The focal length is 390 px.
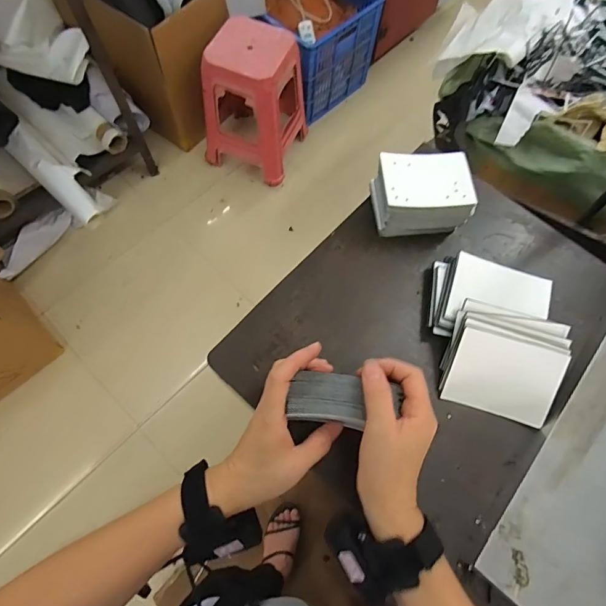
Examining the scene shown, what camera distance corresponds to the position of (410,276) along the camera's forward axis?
0.48m

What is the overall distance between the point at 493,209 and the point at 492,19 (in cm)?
72.4

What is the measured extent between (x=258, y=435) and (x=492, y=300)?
29.5 centimetres

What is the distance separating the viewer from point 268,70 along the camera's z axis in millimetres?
1333

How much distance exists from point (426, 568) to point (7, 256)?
169.2 centimetres

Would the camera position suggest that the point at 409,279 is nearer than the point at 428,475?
No

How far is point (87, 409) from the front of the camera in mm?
1520

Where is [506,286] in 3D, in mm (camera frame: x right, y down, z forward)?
(231, -19, 445)

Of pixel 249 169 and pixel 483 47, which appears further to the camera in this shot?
pixel 249 169

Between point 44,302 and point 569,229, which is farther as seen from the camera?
point 44,302

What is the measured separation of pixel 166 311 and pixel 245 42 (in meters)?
1.04

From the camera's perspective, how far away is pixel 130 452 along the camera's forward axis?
139.0 cm

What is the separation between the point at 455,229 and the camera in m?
0.50

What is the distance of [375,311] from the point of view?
0.46m

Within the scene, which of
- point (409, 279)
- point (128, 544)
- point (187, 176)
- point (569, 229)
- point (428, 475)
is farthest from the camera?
point (187, 176)

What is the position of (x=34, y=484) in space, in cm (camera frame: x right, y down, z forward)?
(-100.3, 67.6, 145.3)

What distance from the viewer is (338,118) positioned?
1823 millimetres

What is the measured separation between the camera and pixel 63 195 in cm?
149.3

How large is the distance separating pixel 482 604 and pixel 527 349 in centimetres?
24.4

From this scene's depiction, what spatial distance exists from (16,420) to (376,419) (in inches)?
60.57

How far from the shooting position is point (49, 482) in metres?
1.48

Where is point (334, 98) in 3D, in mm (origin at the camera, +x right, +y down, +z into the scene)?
(148, -961, 1847)

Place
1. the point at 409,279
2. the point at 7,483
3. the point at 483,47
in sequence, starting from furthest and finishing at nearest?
1. the point at 7,483
2. the point at 483,47
3. the point at 409,279
